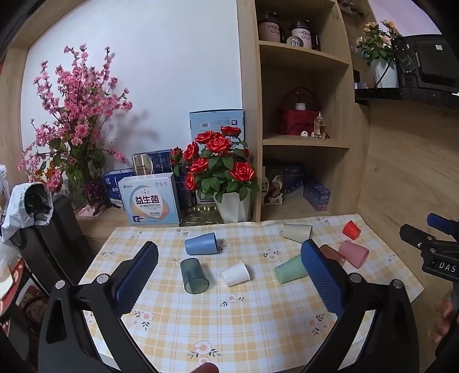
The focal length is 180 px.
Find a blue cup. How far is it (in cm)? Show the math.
Location: (200, 244)
Endpoints: (198, 235), (203, 254)
Apparent size = √((203 - 198)² + (254 - 235)²) = 20 px
True size ≈ 6.5 cm
Depth = focal length × true size / apparent size = 180 × 6.5 / 20 = 58.5 cm
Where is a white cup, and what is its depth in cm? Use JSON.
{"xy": [235, 273], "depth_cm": 44.0}
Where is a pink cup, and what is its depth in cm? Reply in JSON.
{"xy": [354, 253], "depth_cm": 44.5}
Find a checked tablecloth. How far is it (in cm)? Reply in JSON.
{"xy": [229, 324], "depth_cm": 33.8}
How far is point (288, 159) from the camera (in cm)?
97.8
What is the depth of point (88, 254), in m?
0.687
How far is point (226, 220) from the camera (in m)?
0.755
